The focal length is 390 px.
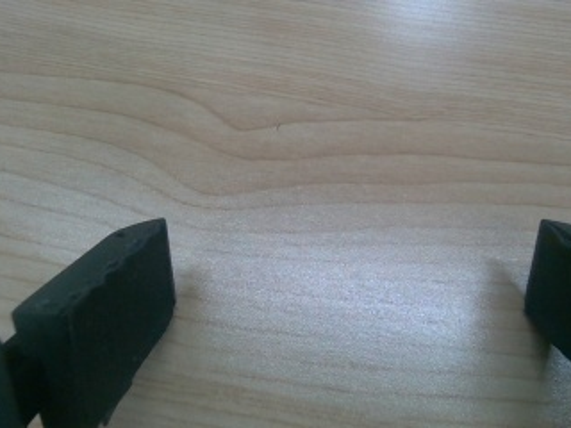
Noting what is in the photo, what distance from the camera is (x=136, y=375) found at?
9.6 cm

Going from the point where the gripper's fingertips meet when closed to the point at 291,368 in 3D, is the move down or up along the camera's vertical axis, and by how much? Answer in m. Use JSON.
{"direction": "down", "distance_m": 0.031}

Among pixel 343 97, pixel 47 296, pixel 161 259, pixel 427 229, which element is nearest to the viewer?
pixel 47 296

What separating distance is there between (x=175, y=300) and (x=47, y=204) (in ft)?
0.168

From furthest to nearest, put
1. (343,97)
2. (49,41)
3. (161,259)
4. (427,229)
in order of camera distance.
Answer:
1. (49,41)
2. (343,97)
3. (427,229)
4. (161,259)

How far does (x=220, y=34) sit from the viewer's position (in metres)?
0.147

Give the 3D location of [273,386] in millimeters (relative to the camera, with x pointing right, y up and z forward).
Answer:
(-3, -41, 92)

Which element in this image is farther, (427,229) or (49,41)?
(49,41)

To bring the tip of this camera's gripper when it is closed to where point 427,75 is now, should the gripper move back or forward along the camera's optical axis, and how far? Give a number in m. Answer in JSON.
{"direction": "forward", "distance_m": 0.020}

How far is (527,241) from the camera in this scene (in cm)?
10.3

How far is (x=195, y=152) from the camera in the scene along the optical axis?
0.124 m

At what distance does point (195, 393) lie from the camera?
9.3 centimetres

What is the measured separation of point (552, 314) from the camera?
0.243 feet

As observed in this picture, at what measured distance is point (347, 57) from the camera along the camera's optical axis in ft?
0.449

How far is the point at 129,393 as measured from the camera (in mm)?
94

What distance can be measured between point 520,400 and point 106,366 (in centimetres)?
8.9

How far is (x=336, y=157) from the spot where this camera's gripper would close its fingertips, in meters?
0.025

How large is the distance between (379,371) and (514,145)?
0.267ft

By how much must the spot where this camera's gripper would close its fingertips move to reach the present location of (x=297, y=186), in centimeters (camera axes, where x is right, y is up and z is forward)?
(-1.4, 1.5, 0.4)

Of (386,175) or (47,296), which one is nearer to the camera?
(47,296)

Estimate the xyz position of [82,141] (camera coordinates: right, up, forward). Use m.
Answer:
(-0.064, 0.023, 0.129)

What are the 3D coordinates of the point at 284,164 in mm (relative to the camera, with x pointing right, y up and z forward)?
(0, 15, 119)

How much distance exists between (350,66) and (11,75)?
120mm

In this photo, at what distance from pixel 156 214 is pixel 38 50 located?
8.7 centimetres

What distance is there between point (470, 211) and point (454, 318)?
0.032m

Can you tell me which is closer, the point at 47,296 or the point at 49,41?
the point at 47,296

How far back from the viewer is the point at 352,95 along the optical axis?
0.129 m
